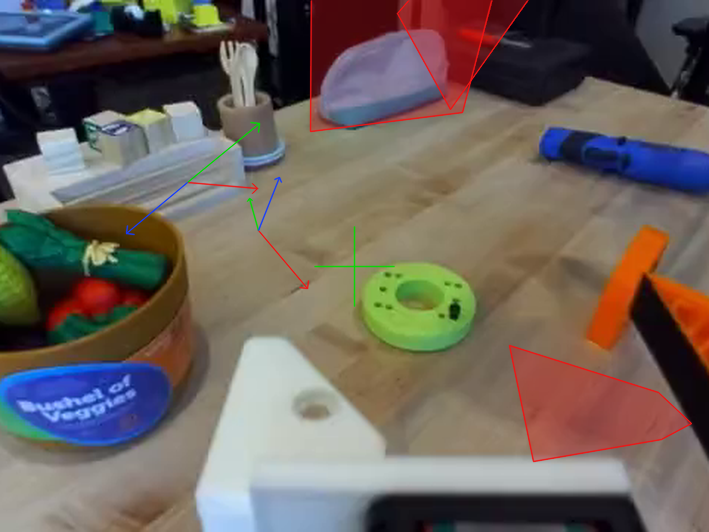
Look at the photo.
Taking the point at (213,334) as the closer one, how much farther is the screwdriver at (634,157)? Looks like 18.2cm.
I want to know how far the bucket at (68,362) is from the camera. Close to 26.9cm.
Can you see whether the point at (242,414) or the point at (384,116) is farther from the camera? The point at (384,116), I'd say.
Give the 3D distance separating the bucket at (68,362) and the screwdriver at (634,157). approx 58.1cm
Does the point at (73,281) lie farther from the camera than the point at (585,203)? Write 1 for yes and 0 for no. 0
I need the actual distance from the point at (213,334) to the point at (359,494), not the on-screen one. Around 34.5cm.
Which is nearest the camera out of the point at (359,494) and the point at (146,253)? The point at (359,494) is nearer.
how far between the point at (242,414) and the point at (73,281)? Approximately 29.6cm.
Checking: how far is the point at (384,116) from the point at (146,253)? About 46.6cm, straight-line.
